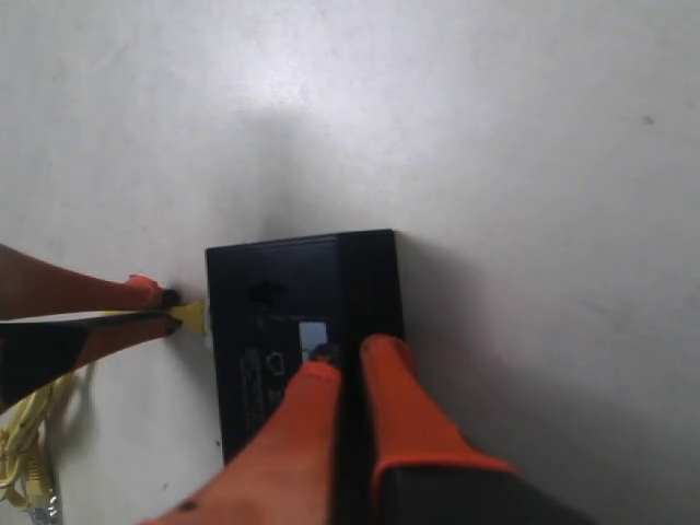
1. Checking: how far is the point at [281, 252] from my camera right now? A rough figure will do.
approx. 13 cm
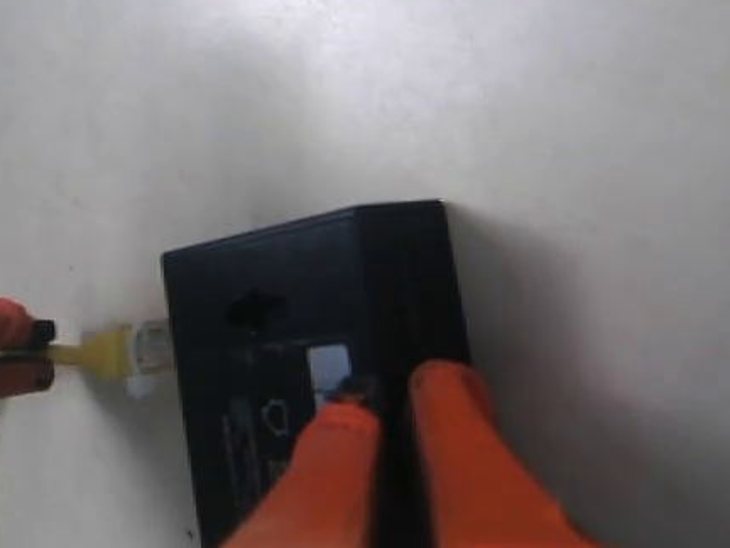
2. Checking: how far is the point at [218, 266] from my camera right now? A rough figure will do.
approx. 14 cm
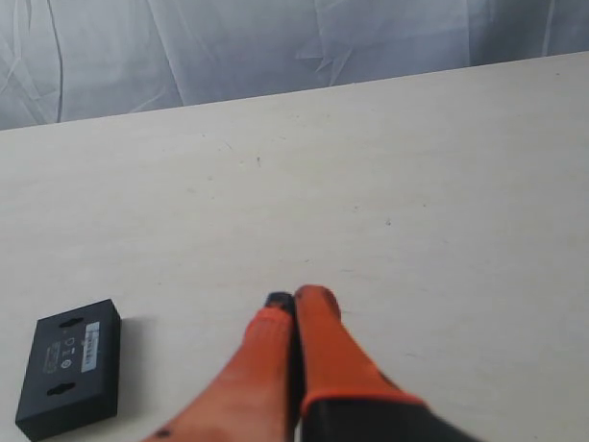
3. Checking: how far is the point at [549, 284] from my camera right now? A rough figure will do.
approx. 33 cm
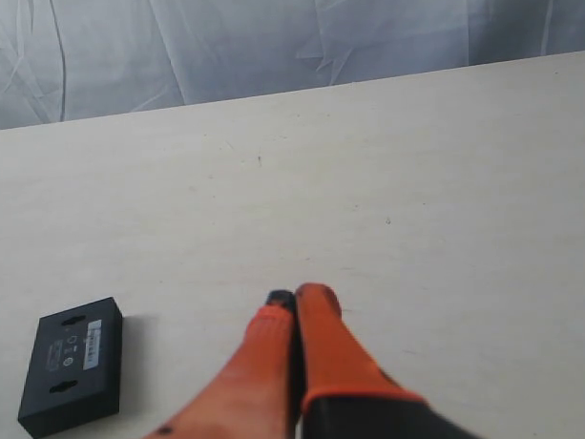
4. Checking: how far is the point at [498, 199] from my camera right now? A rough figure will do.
approx. 41 cm
